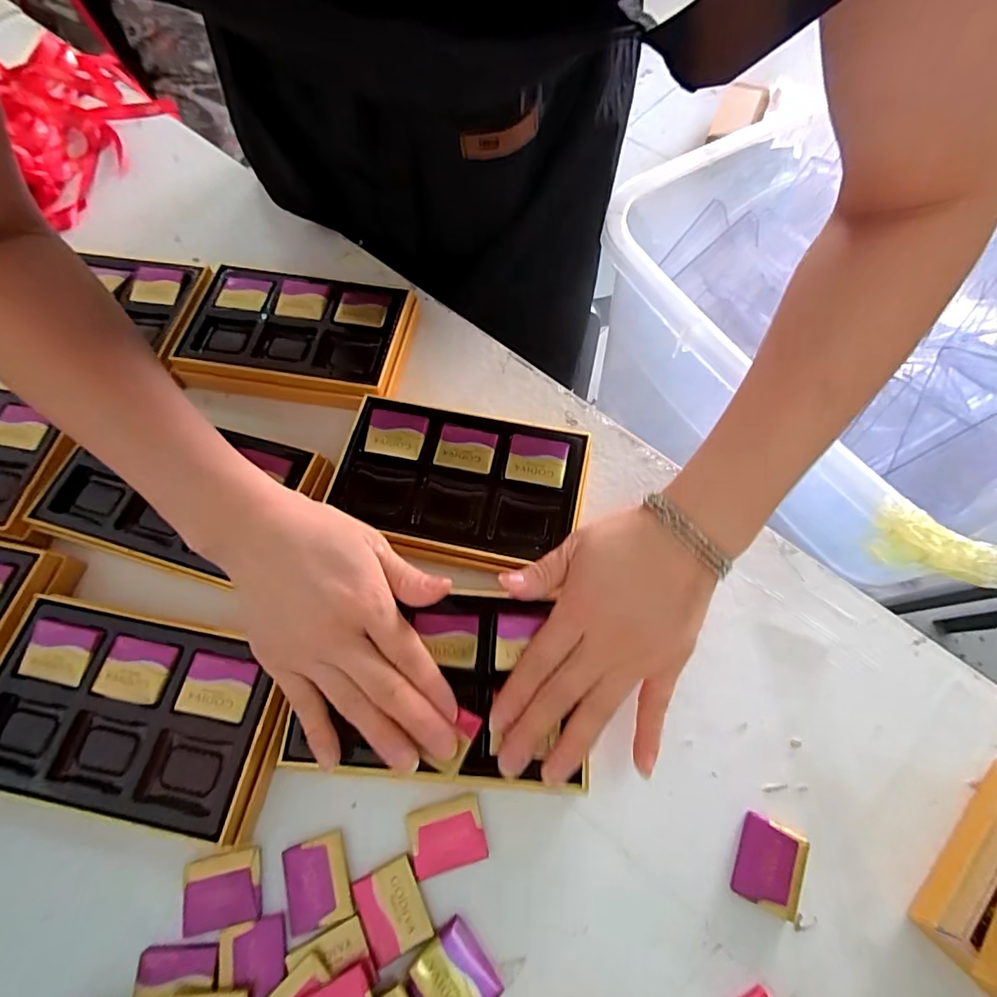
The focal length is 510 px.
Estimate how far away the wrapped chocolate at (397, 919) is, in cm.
26.4
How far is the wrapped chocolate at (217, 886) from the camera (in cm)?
26.7
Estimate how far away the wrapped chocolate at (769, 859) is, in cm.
26.9
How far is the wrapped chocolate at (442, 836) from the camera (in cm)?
27.6
